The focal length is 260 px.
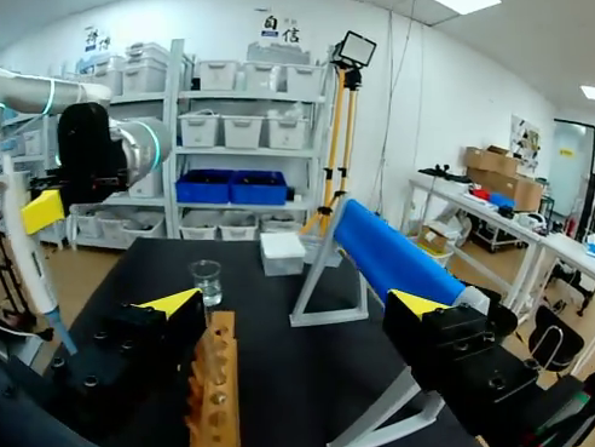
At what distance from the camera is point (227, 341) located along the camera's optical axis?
1.083 ft

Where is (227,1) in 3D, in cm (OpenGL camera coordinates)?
(-67.9, 211.0, -169.5)

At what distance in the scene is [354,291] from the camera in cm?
60.7

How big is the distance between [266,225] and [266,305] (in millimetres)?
1681

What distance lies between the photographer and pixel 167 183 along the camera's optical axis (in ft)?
5.811

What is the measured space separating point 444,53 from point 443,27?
1.165 ft

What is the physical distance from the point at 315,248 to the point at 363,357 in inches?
15.43

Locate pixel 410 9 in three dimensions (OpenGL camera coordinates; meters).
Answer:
(1.221, 2.238, -1.786)

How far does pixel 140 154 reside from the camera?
0.968 ft

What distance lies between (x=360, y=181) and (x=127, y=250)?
2.335 metres

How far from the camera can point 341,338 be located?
45.9 cm

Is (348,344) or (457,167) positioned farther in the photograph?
(457,167)

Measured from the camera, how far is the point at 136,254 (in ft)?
2.152

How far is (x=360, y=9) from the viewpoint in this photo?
1907 mm

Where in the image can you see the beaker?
[207,281]

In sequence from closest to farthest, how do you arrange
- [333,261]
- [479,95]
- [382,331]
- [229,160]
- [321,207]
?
[382,331]
[333,261]
[321,207]
[229,160]
[479,95]

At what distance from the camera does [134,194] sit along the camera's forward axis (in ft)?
5.849

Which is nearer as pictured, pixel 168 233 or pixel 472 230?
pixel 168 233
